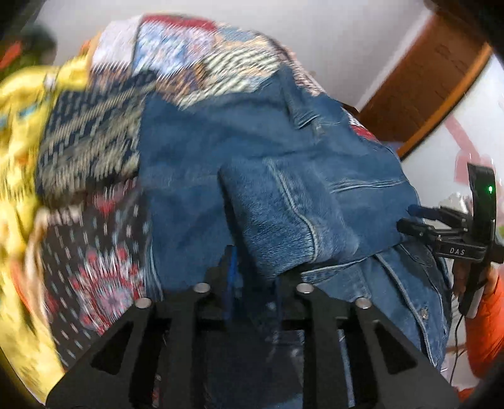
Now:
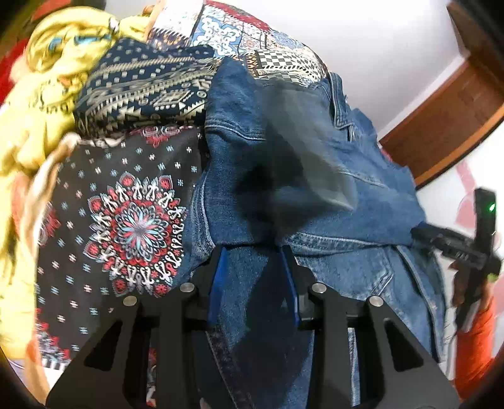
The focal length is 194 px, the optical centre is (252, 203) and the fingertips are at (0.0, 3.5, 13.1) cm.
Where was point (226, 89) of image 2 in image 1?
[153, 135]
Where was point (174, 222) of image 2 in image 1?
[138, 286]
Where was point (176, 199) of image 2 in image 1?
[135, 263]
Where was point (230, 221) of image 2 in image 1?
[183, 278]
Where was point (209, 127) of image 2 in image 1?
[143, 185]
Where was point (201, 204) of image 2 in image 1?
[152, 269]
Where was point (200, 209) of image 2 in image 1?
[152, 274]
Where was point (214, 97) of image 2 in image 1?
[143, 149]
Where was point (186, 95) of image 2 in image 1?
[122, 148]
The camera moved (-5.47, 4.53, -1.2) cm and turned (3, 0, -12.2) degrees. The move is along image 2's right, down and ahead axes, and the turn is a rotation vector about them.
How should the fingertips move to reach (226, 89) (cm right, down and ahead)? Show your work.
In image 1: (153, 135)
Lens distortion: too large to triangulate
Estimated depth ≈ 18.8 cm
Right of the camera ≈ -2.9 cm
Down from the camera ≈ -12.7 cm
From the fingertips = (right, down, depth) − fingertips = (-2.9, -12.7, 18.8) − (0.0, 3.5, 13.1) = (-2.9, -16.2, 5.7) cm
Between the fingers? no
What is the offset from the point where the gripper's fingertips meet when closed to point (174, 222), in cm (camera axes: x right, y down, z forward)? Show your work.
In image 1: (138, 286)
Lens distortion: too large to triangulate
Estimated depth ≈ 15.1 cm
Right of the camera ≈ -6.5 cm
Down from the camera ≈ 1.6 cm
From the fingertips = (right, down, depth) − fingertips = (-6.5, 1.6, 15.1) − (0.0, 3.5, 13.1) = (-6.5, -1.9, 2.0) cm
Between the fingers? no
